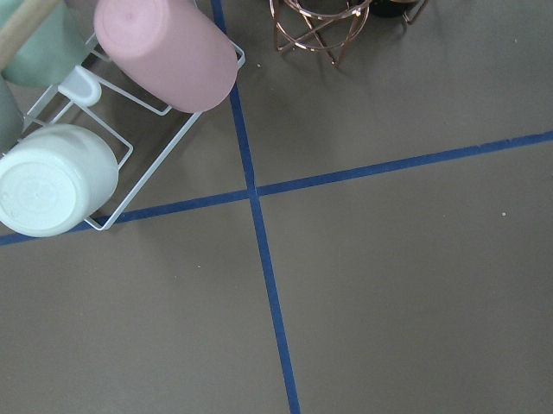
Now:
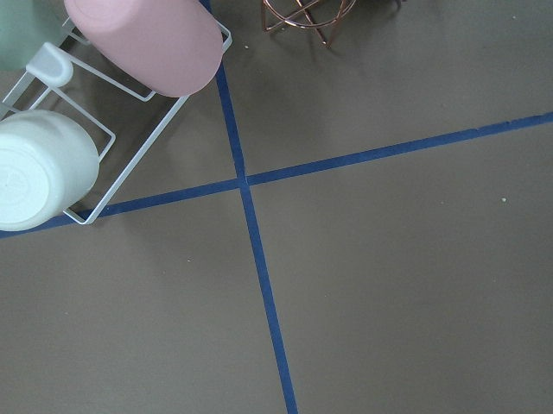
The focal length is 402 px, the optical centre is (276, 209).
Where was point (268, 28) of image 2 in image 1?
[279, 48]
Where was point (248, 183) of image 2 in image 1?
[257, 193]
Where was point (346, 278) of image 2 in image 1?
[349, 287]
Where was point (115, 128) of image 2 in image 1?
[133, 140]
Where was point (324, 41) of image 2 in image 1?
[333, 61]
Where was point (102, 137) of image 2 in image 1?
[121, 149]
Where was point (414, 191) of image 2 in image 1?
[416, 204]
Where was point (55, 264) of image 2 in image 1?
[73, 267]
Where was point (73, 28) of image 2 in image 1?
[96, 46]
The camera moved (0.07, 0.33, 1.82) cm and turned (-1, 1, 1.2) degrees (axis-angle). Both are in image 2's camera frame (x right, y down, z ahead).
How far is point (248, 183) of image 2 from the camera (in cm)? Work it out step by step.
Match in image 1: (257, 193)
Lens distortion: small
Corrected for the turn = (257, 193) rotated by (1, -1, -1.2) degrees = (250, 186)
Disparity in y = 186 − 183 = 3 px, too small to triangulate
Estimated depth ≈ 38.7 cm
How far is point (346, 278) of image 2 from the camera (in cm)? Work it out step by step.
Match in image 1: (349, 287)
Lens distortion: small
Corrected for the turn = (349, 287) rotated by (1, -1, -1.2) degrees = (343, 278)
Disparity in x = 343 − 346 = -3 px, too small to triangulate
Estimated depth ≈ 39.0 cm
